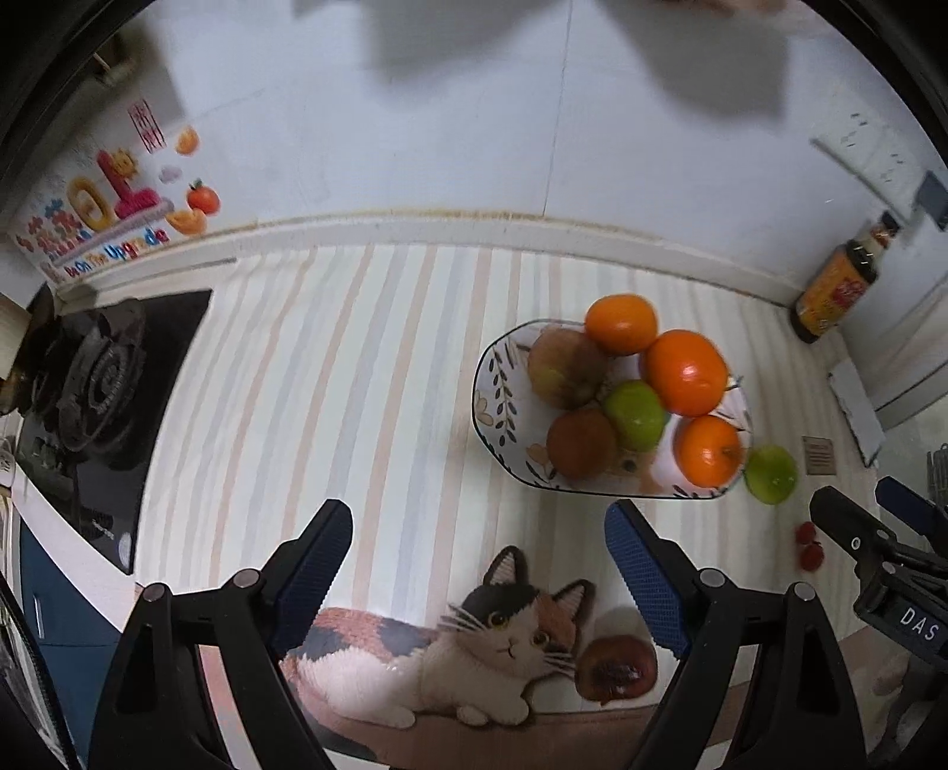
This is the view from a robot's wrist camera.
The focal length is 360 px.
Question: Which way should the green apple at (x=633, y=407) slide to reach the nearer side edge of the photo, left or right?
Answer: right

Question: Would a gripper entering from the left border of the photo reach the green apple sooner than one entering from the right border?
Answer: no

